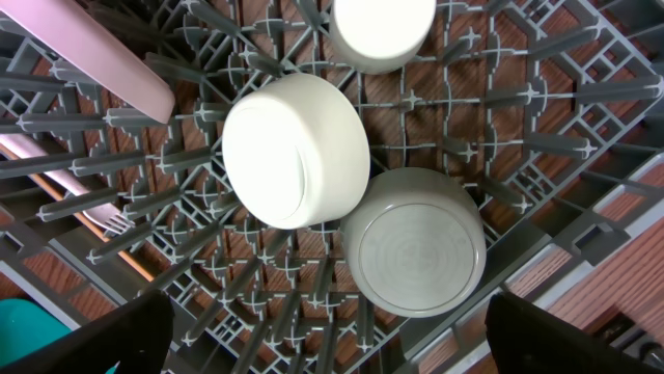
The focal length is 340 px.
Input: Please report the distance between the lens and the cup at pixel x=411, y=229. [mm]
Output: 239
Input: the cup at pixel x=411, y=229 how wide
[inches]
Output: 3.9
